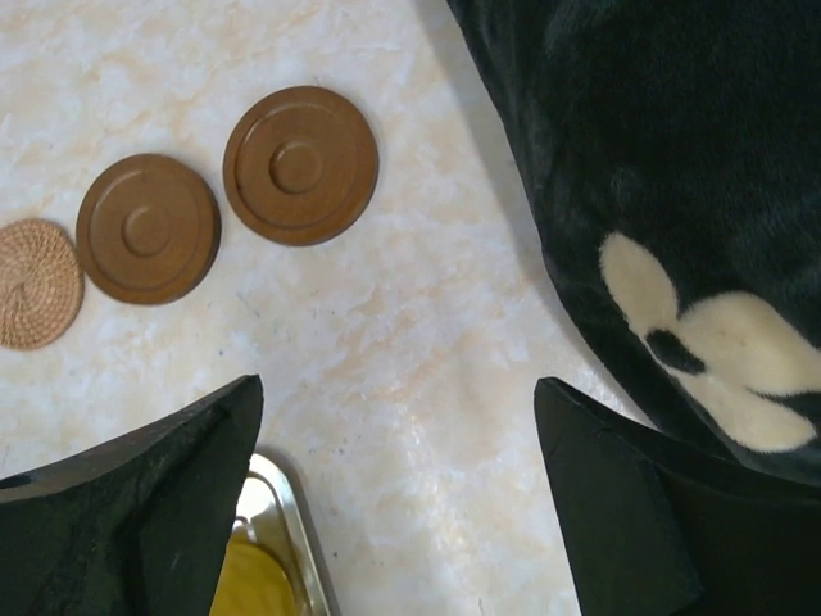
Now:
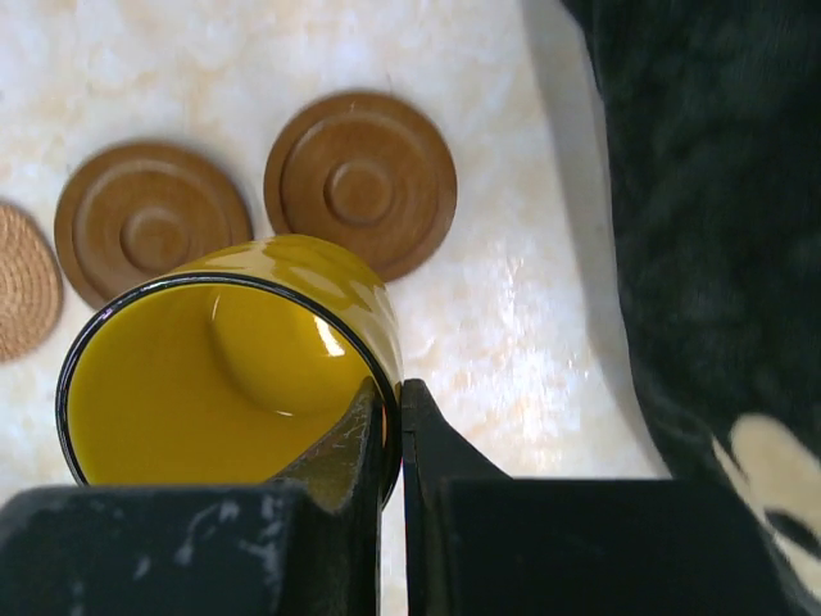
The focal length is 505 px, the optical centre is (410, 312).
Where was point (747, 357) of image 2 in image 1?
[574, 177]
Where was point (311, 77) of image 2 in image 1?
[257, 90]
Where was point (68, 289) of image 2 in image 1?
[86, 278]
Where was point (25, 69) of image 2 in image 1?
[66, 126]
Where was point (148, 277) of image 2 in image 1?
[141, 261]
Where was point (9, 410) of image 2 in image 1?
[43, 388]
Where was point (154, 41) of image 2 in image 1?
[148, 89]
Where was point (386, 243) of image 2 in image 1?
[322, 203]
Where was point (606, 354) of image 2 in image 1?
[541, 279]
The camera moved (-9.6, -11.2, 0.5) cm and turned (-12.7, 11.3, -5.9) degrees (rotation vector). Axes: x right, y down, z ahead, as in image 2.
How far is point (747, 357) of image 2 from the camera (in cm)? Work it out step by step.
In image 1: (574, 177)
Lens distortion: small
Without the rotation = (574, 177) rotated by (12.7, -11.3, 5.9) degrees = (497, 71)
Disparity in y = 71 - 357 = -286 px
Pixels from centre = 71 - 312 = -241 px
Depth = (focal length · move down - pixels from centre · move ahead) / disparity = (505 · (-11.2) - (-241) · 0.5) / (-286) = (-5656 - (-120.5)) / (-286) = -5535.5 / (-286) = 19.4 cm
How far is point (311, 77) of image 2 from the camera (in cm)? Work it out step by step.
In image 1: (257, 90)
Lens distortion: small
Without the rotation = (257, 90) rotated by (12.7, -11.3, 5.9) degrees = (143, -115)
Disparity in y = -115 - 77 = -192 px
Pixels from centre = -115 - 312 = -427 px
Depth = (focal length · move down - pixels from centre · move ahead) / disparity = (505 · (-11.2) - (-427) · 0.5) / (-192) = (-5656 - (-213.5)) / (-192) = -5442.5 / (-192) = 28.3 cm
